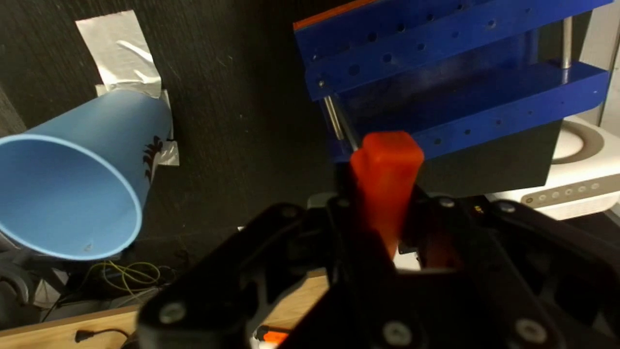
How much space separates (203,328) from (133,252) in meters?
1.62

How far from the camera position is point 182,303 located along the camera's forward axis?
83mm

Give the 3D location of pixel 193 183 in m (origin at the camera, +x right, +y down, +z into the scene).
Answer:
(-0.141, 0.010, 0.429)

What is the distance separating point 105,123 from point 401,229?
228 millimetres

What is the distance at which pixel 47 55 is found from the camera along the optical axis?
350 millimetres

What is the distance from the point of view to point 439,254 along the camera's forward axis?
4.43 inches

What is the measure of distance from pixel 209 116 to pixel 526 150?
36.3 centimetres

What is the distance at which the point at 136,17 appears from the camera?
337 millimetres

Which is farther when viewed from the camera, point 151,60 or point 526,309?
point 151,60

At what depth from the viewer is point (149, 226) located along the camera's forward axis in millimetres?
457

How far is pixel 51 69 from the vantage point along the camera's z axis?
35.6 centimetres

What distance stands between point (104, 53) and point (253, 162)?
18.5 centimetres

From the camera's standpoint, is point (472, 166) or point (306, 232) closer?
point (306, 232)

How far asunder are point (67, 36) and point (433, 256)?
39.3 centimetres

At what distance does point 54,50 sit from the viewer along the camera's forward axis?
34.9 cm

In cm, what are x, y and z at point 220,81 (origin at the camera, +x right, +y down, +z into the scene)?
(-9.5, -9.8, 37.3)

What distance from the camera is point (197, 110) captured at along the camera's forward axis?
38.7 centimetres

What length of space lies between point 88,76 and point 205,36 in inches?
5.09

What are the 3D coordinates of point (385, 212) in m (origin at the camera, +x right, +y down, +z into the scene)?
(0.030, 0.015, 0.141)

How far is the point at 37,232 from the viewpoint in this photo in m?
0.24

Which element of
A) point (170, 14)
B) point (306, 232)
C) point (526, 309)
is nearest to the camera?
point (526, 309)

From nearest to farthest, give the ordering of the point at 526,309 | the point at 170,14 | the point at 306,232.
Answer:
the point at 526,309 < the point at 306,232 < the point at 170,14

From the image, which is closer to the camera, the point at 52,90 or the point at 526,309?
the point at 526,309
